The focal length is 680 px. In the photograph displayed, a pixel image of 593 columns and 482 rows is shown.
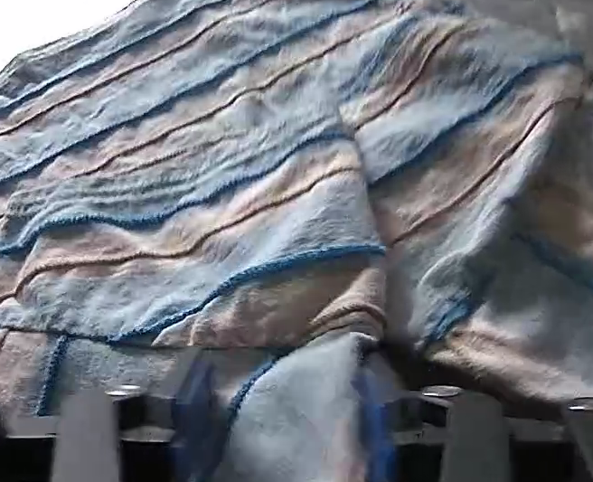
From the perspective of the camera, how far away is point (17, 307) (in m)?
0.219

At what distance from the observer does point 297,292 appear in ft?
0.653

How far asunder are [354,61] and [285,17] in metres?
0.062

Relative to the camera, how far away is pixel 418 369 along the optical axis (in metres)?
0.174

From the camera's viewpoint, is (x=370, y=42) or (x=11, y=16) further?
(x=11, y=16)

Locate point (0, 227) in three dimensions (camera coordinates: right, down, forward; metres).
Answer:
(-0.118, -0.004, 0.251)

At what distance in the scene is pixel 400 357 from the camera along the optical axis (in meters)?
0.178

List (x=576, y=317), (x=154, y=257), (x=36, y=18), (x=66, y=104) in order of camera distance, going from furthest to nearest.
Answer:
(x=36, y=18)
(x=66, y=104)
(x=154, y=257)
(x=576, y=317)

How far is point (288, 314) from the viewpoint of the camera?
0.196m

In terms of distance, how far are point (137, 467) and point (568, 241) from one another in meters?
0.148

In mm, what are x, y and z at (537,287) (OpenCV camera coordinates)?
(70, 14, 186)

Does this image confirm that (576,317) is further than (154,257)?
No

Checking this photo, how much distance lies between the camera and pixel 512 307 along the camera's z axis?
0.182 metres

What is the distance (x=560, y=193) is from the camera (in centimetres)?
20.7

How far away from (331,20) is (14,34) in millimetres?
203

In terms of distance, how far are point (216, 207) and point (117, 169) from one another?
0.178ft

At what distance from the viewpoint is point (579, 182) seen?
20.8 centimetres

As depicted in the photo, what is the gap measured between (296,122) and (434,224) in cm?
8.1

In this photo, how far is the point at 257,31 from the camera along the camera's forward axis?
0.324 metres

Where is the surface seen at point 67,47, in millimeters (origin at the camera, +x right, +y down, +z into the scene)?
(-128, -107, 349)

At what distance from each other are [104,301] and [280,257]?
0.061m

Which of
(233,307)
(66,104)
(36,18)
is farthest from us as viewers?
(36,18)

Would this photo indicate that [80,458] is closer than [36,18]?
Yes
